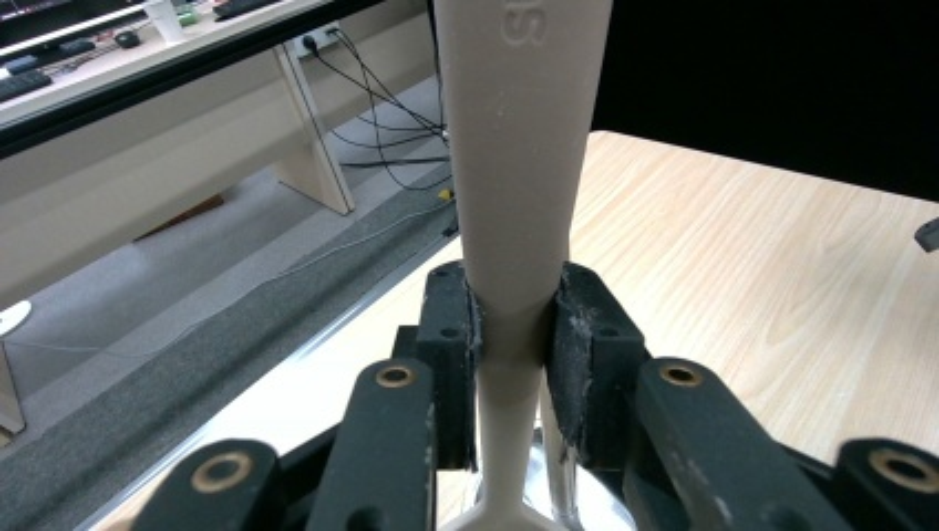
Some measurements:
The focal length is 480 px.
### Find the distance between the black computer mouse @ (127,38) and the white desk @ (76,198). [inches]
17.6 in

